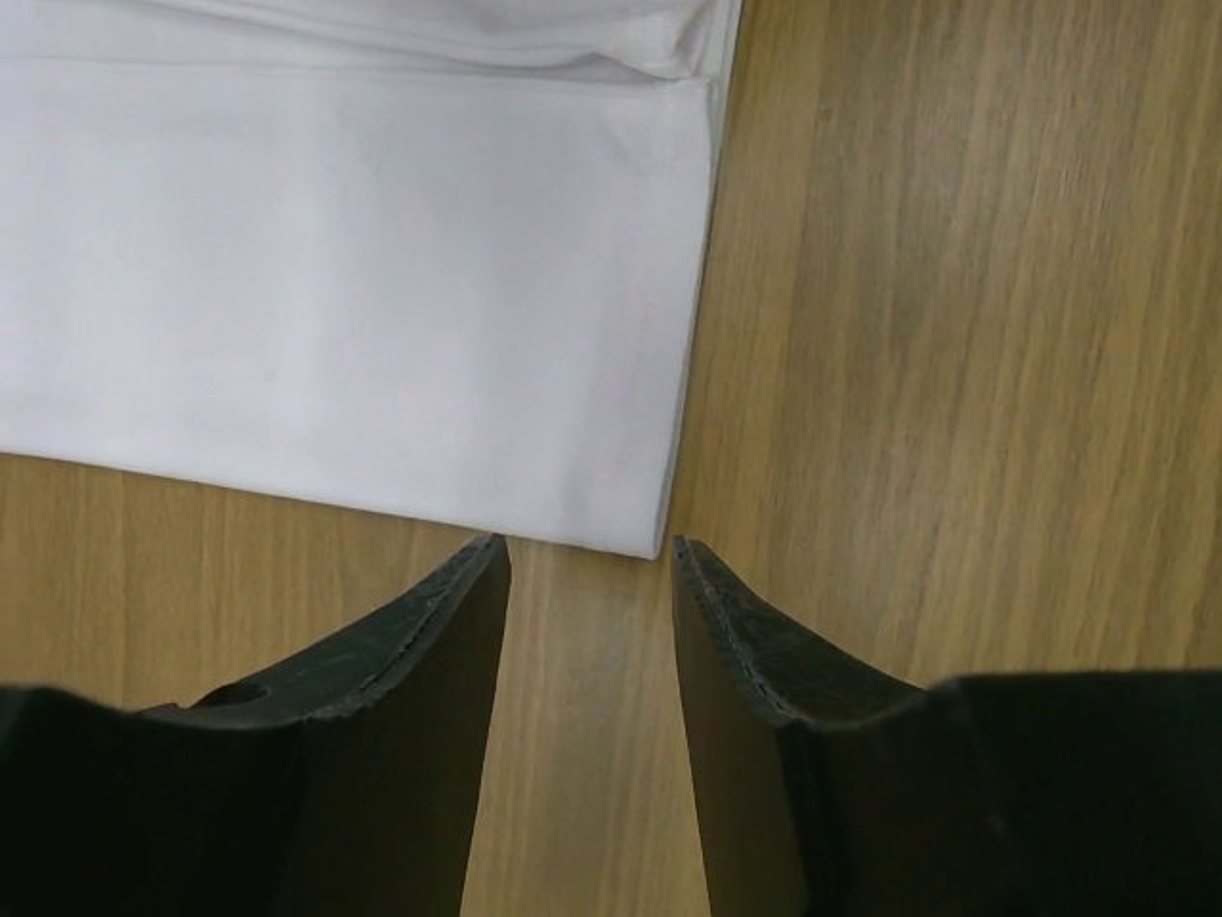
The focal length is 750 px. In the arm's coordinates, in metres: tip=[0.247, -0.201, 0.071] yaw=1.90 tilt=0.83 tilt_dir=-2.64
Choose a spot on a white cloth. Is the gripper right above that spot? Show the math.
White cloth: pixel (384, 287)
Going straight down, the gripper lands at: (631, 513)
Gap right in the picture ≈ -0.069 m
Gap up in the picture ≈ 0.063 m
Picture right, in the arm's axes = (cos(yaw), sin(yaw)) = (cos(1.90), sin(1.90)) = (-0.323, 0.946)
Picture up, in the arm's axes = (-sin(yaw), cos(yaw)) = (-0.946, -0.323)
Move = gap right * picture right + gap up * picture up = -0.069 * (-0.323, 0.946) + 0.063 * (-0.946, -0.323) = (-0.037, -0.086) m
Target = tip + move = (0.247, -0.201) + (-0.037, -0.086) = (0.210, -0.287) m
Length of the move = sqrt((-0.037)^2 + (-0.086)^2) = 0.094 m
Lined up (within 0.02 m)? 0.094 >= 0.02, so no
